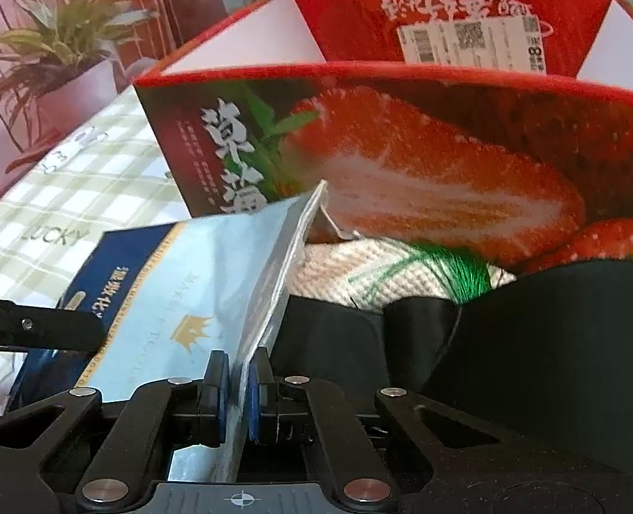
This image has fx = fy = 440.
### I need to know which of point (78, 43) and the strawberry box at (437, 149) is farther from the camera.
point (78, 43)

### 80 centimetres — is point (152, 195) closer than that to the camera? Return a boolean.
True

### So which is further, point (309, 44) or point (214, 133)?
point (309, 44)

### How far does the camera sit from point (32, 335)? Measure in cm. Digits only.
16

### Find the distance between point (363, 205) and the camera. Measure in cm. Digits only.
23

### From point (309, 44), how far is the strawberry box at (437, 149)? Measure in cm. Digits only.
26

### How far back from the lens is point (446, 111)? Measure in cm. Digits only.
17

